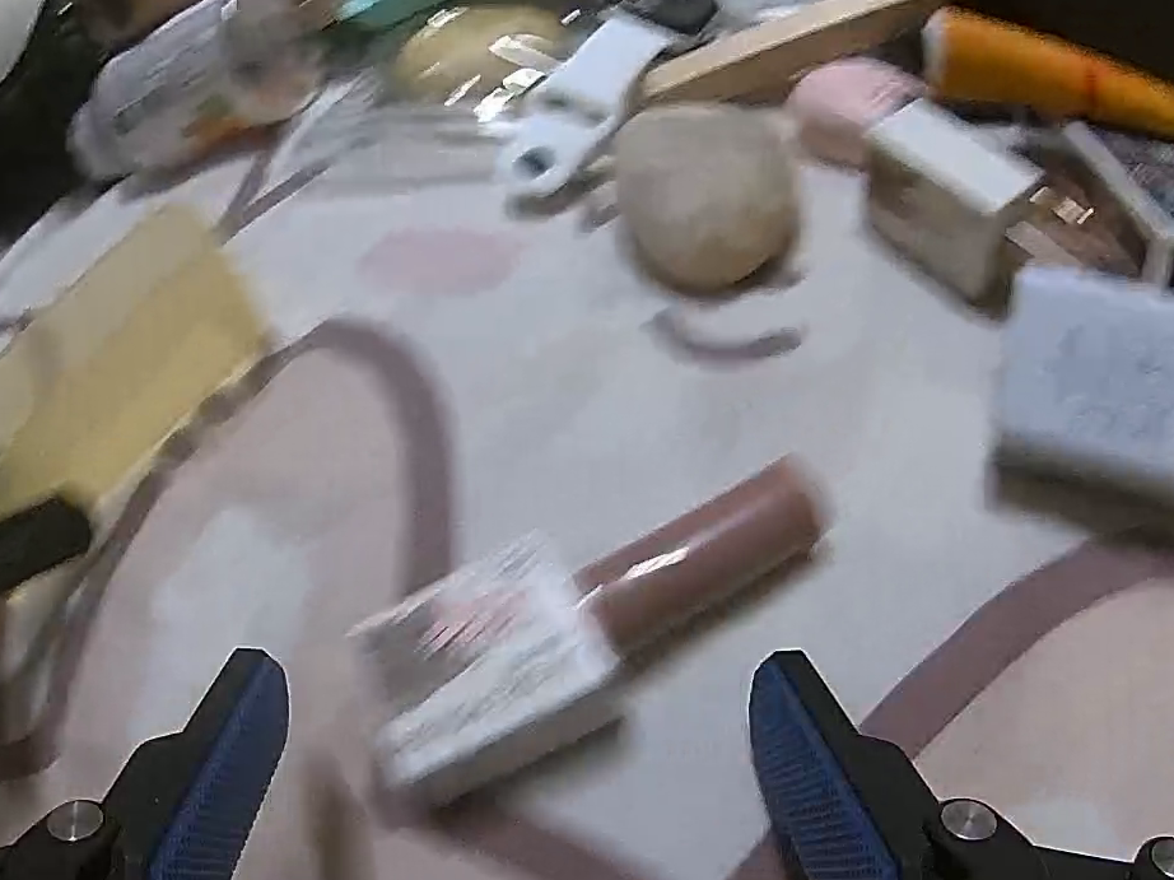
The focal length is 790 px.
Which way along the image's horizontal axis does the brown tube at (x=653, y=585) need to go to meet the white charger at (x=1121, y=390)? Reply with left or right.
right
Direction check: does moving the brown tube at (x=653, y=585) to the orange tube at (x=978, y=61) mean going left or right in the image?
right
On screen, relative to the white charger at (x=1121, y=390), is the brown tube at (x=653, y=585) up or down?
down
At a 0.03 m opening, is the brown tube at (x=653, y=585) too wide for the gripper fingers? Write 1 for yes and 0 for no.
0
